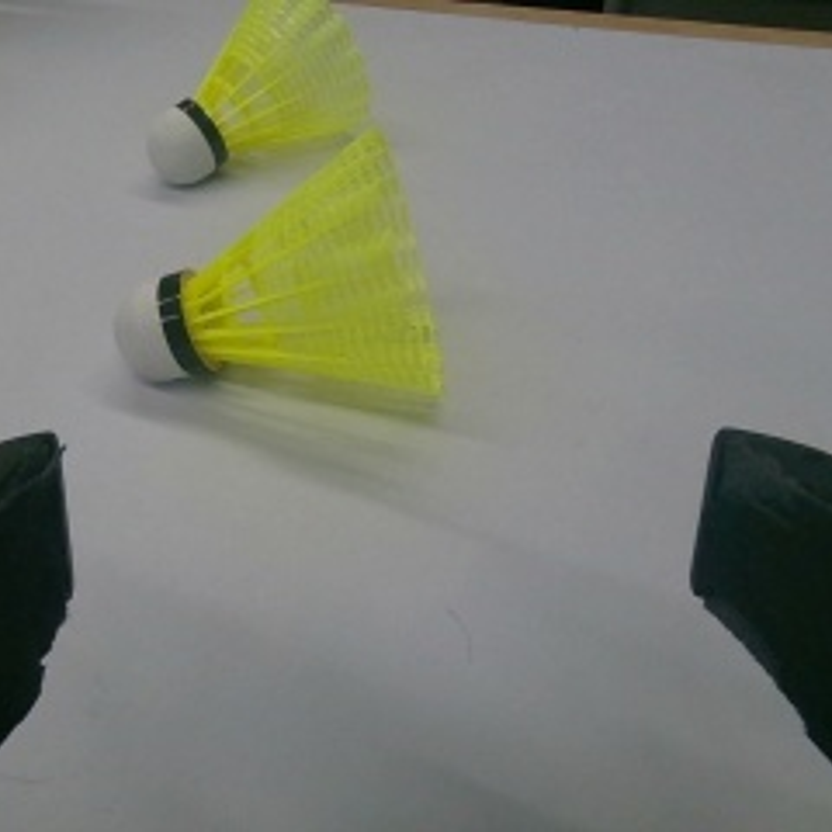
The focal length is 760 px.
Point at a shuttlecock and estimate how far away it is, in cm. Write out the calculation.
Pixel: (279, 95)
Opposite edges: (164, 111), (355, 47)
Size in pixels = √((355 − 164)² + (111 − 47)²) = 201 px
True size ≈ 7.4 cm
Depth = focal length × true size / size in pixels = 760 × 7.4 / 201 = 28.0 cm
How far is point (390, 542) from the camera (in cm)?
16.1
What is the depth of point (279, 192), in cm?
28.0
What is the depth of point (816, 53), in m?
0.36
